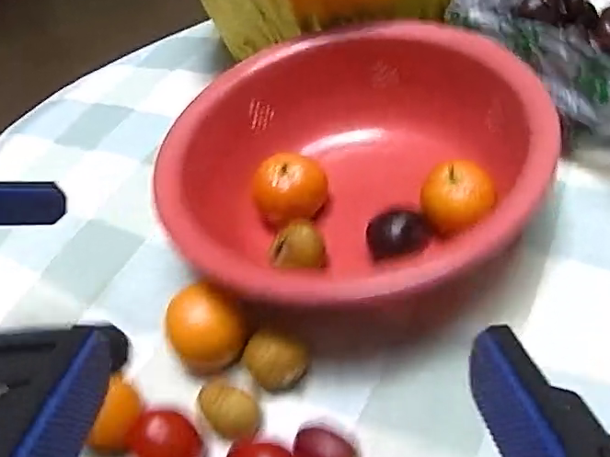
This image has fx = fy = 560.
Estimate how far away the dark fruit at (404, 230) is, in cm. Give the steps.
Actual size ~ 3.1 cm
Edge pixels: (366, 240), (429, 224)
Size in pixels = sqrt((429 - 366)**2 + (240 - 224)**2) = 65 px
Distance from the camera = focal length * actual size / size in pixels = 560 * 3.1 / 65 = 26.7 cm
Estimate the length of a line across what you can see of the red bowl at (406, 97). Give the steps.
Actual size ~ 19.0 cm
Edge pixels: (153, 196), (560, 137)
Size in pixels = sqrt((560 - 153)**2 + (196 - 137)**2) = 411 px
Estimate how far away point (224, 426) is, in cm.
21.3
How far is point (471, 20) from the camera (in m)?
0.307
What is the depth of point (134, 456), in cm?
20.9
